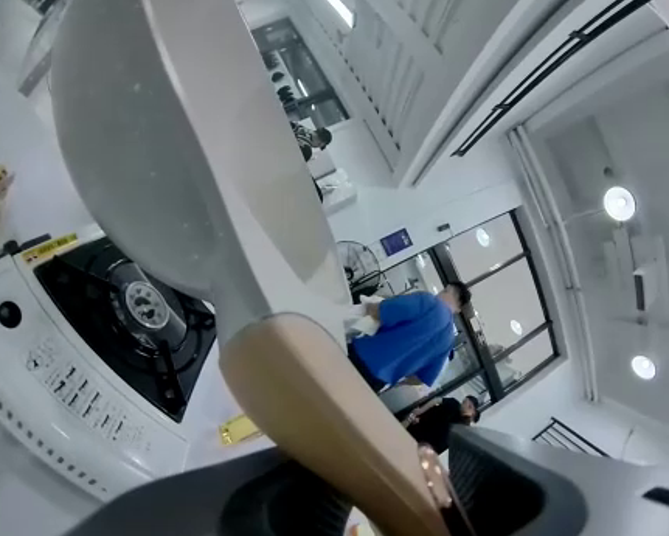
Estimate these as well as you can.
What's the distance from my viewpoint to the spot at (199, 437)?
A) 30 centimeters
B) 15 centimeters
A
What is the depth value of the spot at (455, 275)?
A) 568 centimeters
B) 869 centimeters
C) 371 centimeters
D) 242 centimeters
C
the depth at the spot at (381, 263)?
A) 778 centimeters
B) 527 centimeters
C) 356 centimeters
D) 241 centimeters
C
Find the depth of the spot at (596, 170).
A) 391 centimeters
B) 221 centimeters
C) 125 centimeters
B
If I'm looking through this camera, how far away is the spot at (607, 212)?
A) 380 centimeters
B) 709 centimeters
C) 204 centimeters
C
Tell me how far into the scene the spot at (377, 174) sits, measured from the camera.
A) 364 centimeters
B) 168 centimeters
A
